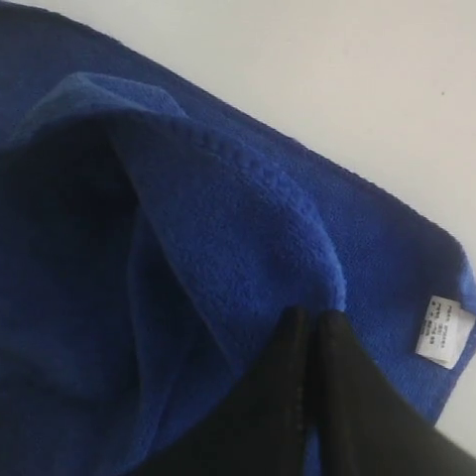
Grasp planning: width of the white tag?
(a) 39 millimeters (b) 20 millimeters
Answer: (b) 20 millimeters
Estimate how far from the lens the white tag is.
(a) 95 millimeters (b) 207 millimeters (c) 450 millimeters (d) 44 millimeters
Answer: (b) 207 millimeters
